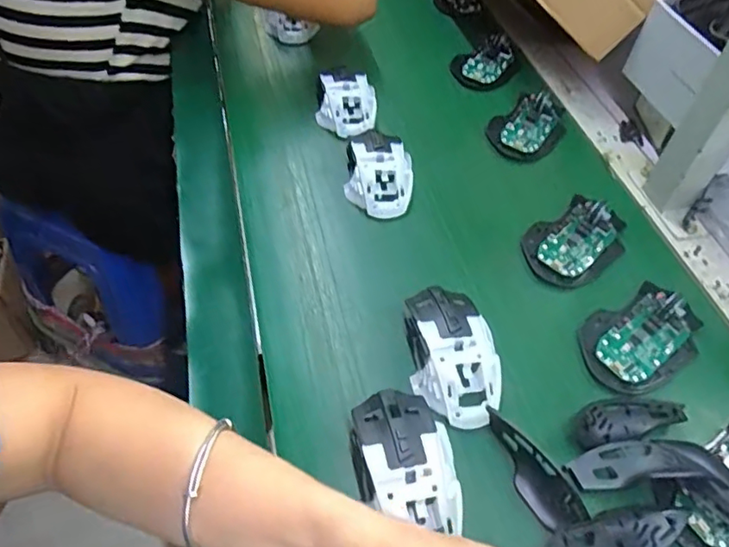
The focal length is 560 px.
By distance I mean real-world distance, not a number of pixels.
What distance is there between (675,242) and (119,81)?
65.3 centimetres

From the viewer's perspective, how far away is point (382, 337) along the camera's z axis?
1.494 feet

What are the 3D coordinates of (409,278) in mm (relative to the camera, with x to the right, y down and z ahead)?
(38, 4, 480)

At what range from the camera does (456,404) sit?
412 millimetres

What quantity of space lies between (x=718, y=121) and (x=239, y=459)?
0.470m

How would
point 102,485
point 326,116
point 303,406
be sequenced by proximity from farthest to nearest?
point 326,116
point 303,406
point 102,485

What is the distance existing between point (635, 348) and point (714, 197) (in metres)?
0.207

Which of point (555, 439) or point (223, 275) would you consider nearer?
point (555, 439)

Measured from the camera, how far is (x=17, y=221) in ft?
3.001

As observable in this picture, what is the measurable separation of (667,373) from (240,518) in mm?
350

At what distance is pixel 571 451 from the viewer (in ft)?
1.338

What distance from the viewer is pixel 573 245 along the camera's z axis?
0.523 m

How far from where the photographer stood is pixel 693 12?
0.600 m

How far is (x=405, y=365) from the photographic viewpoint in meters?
0.443

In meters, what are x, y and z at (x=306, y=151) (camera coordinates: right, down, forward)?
(-0.061, -0.129, 0.592)

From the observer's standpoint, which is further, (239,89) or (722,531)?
(239,89)

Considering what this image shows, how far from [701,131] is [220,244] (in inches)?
17.27

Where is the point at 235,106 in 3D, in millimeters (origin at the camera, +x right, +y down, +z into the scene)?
(-154, -199, 666)

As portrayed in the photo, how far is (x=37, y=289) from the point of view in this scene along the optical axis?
3.546 feet

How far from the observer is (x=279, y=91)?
0.680 m

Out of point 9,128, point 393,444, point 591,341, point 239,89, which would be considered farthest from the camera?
point 9,128

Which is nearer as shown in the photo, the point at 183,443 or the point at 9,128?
the point at 183,443

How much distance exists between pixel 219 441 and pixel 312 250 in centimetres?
21.8
